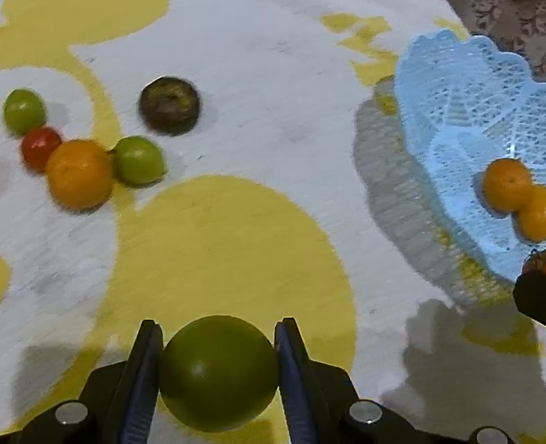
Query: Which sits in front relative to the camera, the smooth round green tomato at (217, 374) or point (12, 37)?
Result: the smooth round green tomato at (217, 374)
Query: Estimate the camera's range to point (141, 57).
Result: 28.5 centimetres
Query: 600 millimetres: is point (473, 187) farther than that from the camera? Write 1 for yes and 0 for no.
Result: 0
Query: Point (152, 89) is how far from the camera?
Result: 25.2 centimetres
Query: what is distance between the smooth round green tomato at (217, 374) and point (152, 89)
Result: 20.5 centimetres
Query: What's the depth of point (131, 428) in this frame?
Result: 7.4 centimetres
